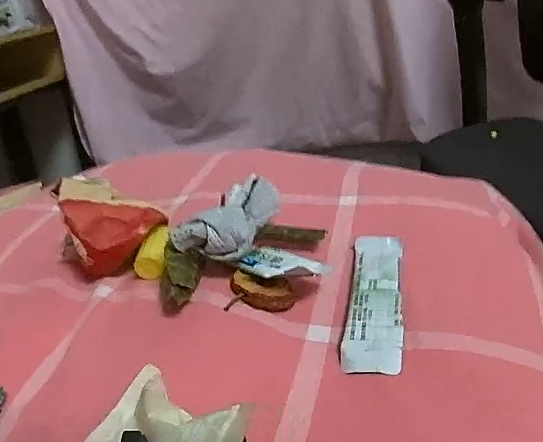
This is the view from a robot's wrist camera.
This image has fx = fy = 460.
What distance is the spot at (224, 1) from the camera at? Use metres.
0.950 metres
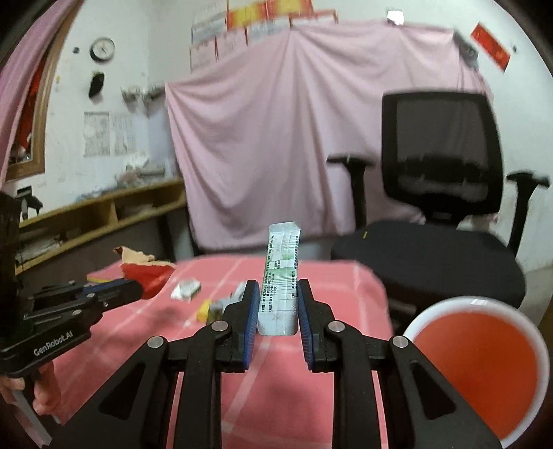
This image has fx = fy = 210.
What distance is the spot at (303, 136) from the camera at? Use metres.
0.931 metres
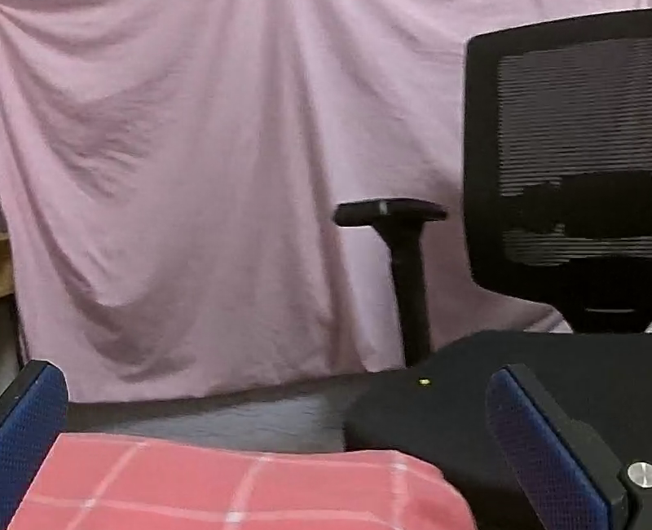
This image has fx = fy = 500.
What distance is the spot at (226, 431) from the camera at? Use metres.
1.131 metres
